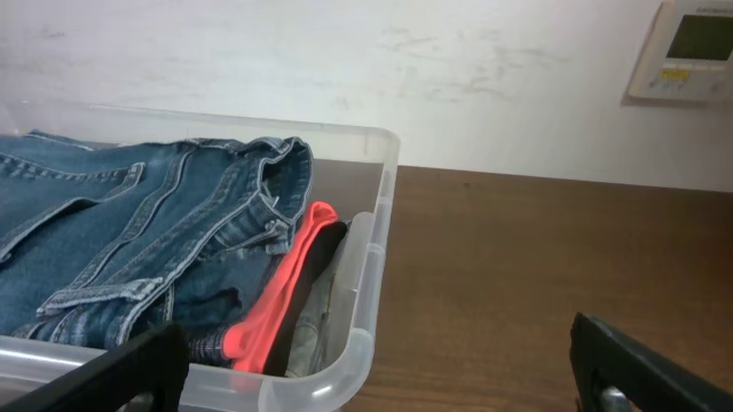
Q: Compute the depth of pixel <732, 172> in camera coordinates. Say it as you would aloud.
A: Five hundred eighty-five millimetres
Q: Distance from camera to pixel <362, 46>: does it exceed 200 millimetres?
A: Yes
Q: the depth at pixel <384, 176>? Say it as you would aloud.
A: Two hundred sixty-six millimetres
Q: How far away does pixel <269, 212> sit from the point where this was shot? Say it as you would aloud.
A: Two hundred forty-six millimetres
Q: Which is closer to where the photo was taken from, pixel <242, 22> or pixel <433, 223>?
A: Pixel <433, 223>
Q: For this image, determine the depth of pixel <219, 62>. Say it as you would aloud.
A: Five hundred eighty-three millimetres
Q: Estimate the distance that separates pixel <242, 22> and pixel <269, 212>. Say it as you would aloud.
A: Four hundred twenty-nine millimetres
